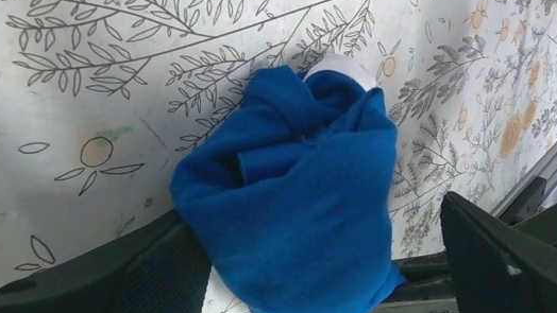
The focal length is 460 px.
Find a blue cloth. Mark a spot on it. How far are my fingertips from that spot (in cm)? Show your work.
Where the fingertips would meet: pixel (330, 199), depth ≈ 14.9 cm
Blue cloth: pixel (283, 184), depth ≈ 12.3 cm
Forward = object depth − fingertip depth = 12.3 − 14.9 = -2.6 cm
Right of the fingertips ≈ -1.2 cm
Down from the fingertips ≈ -0.7 cm
Total distance = √(forward² + right² + down²) = √((-2.6)² + (-1.2)² + (-0.7)²) = 2.9 cm
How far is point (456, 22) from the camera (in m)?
0.248
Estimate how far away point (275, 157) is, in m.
0.130
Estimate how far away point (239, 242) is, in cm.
12.3
